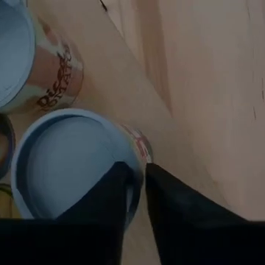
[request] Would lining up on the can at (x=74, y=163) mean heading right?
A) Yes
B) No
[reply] B)
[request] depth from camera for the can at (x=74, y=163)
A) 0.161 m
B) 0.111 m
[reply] B)
